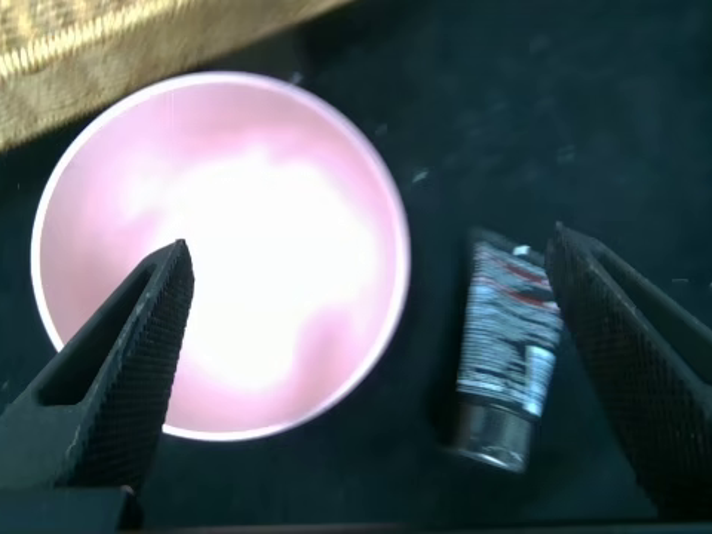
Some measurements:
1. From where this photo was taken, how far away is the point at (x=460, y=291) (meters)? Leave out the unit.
0.29
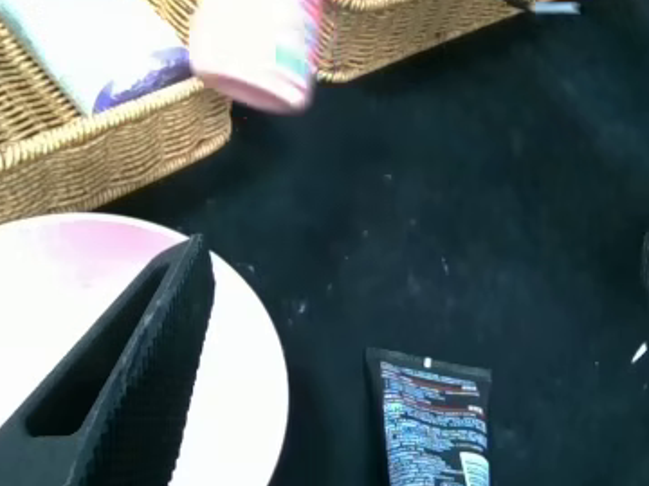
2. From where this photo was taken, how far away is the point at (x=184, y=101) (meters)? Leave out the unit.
0.30
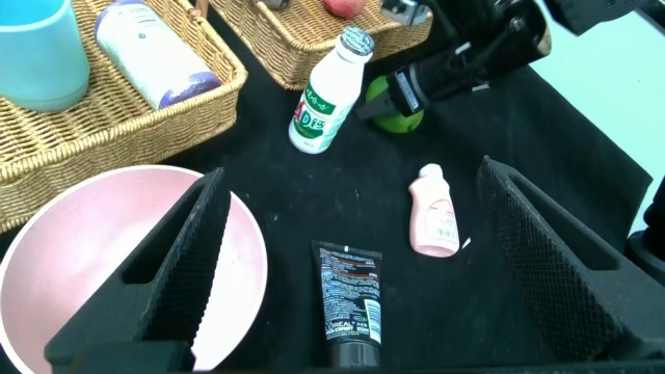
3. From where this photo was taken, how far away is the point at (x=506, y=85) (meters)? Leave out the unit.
0.61
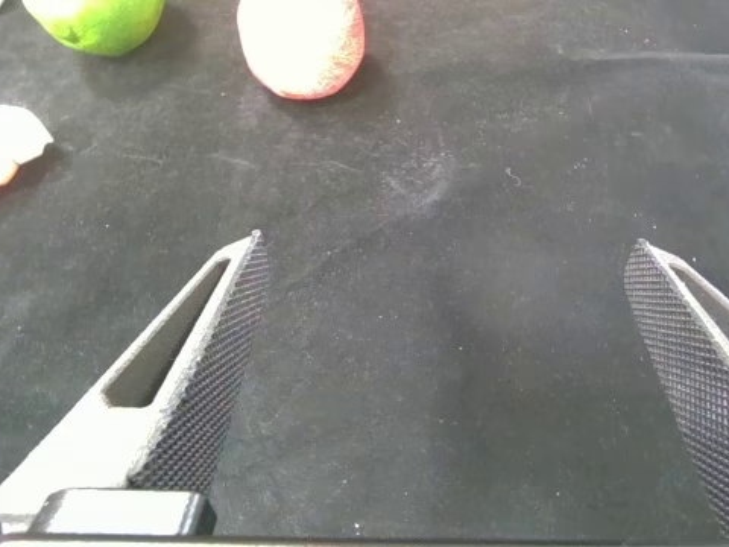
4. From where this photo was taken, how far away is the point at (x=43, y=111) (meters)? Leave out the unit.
0.31
